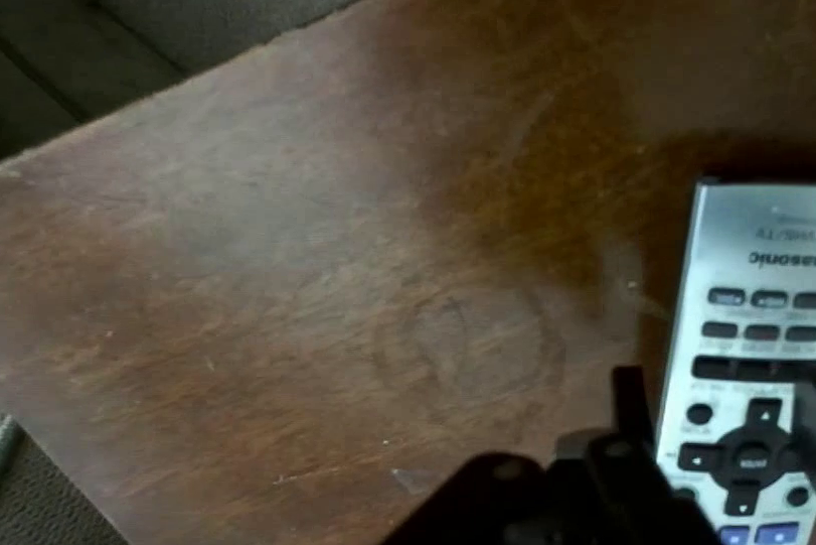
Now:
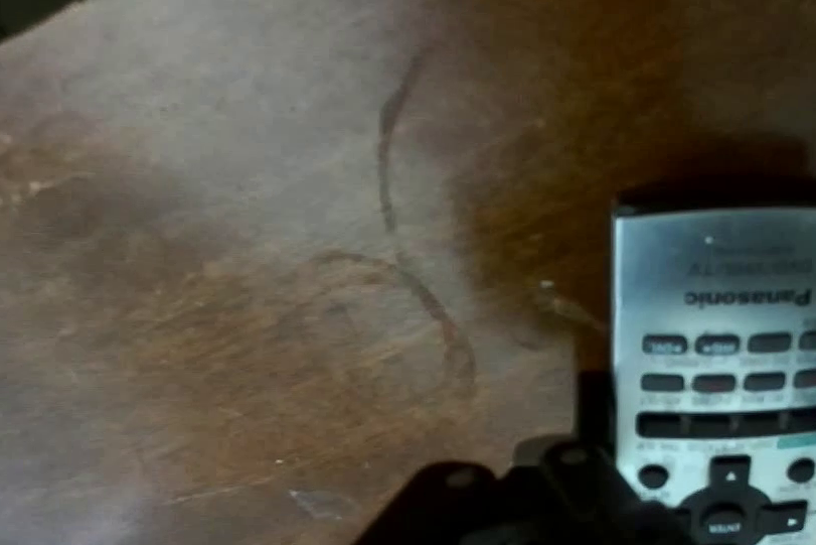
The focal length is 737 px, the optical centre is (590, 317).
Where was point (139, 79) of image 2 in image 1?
[305, 107]
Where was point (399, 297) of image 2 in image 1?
[507, 296]
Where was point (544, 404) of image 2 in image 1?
hidden
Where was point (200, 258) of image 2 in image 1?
[339, 261]
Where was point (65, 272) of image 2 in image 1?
[217, 273]
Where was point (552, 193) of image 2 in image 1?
[643, 208]
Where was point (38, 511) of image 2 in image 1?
[161, 491]
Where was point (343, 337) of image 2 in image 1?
[454, 331]
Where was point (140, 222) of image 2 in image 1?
[289, 229]
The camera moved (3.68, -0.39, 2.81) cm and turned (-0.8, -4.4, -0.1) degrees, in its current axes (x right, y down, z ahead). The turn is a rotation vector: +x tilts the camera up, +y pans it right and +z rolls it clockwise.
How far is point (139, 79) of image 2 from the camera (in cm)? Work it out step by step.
Same point in image 1: (305, 107)
Lens distortion: small
Corrected for the turn = (305, 107) rotated by (0.8, 4.4, 0.1) degrees = (368, 101)
Shift in x = 368 - 139 = 229 px
Pixels from centre = 368 - 590 = -222 px
Depth = (focal length * move right - pixels from centre * move ahead) / shift = (737 * 3.68 - (-222) * 2.81) / 229 = (2712.16 - (-623.82)) / 229 = 3335.98 / 229 = 14.6 cm
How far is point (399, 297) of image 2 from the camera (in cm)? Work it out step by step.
Same point in image 1: (507, 296)
Lens distortion: small
Corrected for the turn = (507, 296) rotated by (0.8, 4.4, 0.1) degrees = (564, 286)
Shift in x = 564 - 399 = 165 px
Pixels from centre = 564 - 590 = -26 px
Depth = (focal length * move right - pixels from centre * move ahead) / shift = (737 * 3.68 - (-26) * 2.81) / 165 = (2712.16 - (-73.06)) / 165 = 2785.22 / 165 = 16.9 cm
